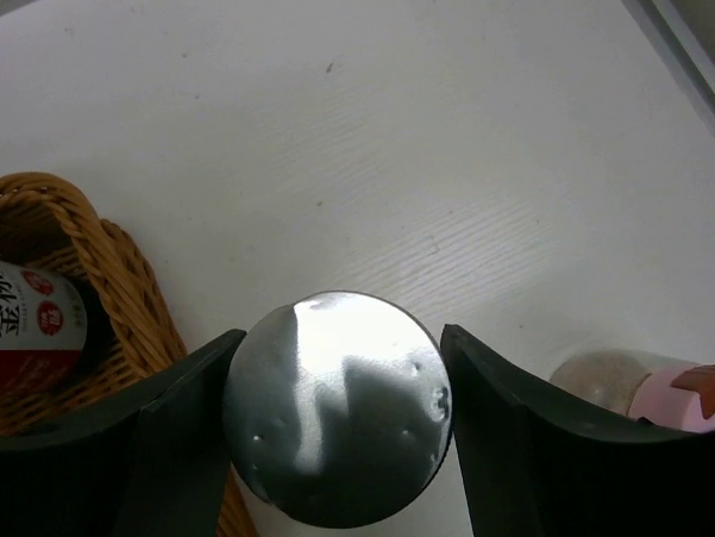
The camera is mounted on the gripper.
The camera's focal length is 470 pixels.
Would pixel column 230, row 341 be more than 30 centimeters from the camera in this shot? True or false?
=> false
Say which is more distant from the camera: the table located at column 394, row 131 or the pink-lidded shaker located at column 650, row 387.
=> the table
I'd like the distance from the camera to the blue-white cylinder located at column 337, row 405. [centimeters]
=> about 11 centimeters
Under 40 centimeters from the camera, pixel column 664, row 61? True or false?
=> true
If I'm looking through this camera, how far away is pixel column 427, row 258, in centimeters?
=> about 27 centimeters
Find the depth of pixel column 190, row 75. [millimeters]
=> about 304 millimeters
